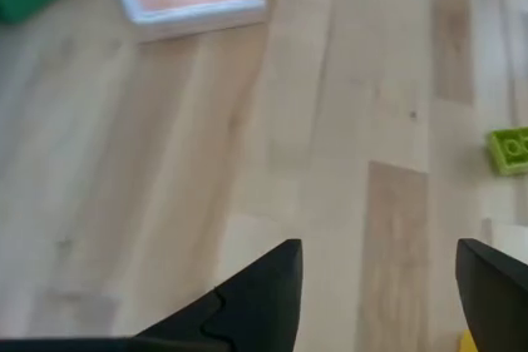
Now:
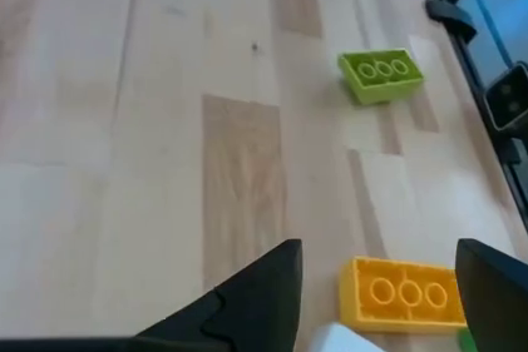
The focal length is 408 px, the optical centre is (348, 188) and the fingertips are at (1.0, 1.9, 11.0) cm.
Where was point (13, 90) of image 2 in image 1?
[241, 155]
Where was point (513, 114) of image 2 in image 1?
out of view
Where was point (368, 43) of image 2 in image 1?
[515, 113]
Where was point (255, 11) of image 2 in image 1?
[416, 79]
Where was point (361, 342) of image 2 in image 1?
out of view
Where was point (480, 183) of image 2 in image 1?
out of view
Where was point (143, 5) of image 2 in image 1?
[330, 77]
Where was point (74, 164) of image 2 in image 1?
[276, 216]
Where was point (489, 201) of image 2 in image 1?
out of view
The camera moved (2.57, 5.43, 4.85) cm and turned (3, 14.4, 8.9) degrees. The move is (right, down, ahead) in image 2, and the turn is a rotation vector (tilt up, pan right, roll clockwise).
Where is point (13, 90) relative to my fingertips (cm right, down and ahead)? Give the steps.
Same point in image 1: (241, 155)
Lens distortion: small
Corrected for the turn = (241, 155) rotated by (-3, -14.4, -8.9) degrees = (119, 201)
Disparity in y = 201 - 90 = 111 px
Pixels from centre = 201 - 188 = 13 px
Depth = (focal length * move down - pixels from centre * move ahead) / disparity = (408 * 5.43 - 13 * 4.85) / 111 = (2215.44 - 63.05) / 111 = 2152.39 / 111 = 19.4 cm
Right of the camera ≈ -16.2 cm
Down from the camera ≈ -4.7 cm
Offset = (right, down, depth) - fingertips = (-16.2, -4.7, 19.4) - (1.0, 1.9, 11.0) = (-17.2, -6.6, 8.4) cm
Between the fingers? no
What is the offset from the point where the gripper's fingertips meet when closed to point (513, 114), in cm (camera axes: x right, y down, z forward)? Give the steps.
Same point in image 1: out of view, so can't triangulate
Depth ≈ 32.4 cm
Right of the camera = (x - centre x) * depth / focal length = (513 - 348) * 32.4 / 408 = 13.1 cm
Down from the camera = (y - centre y) * depth / focal length = (114 - 188) * 32.4 / 408 = -5.9 cm
Offset = (right, down, depth) - fingertips = (13.1, -5.9, 32.4) - (1.0, 1.9, 11.0) = (12.1, -7.8, 21.4) cm
Between the fingers? no
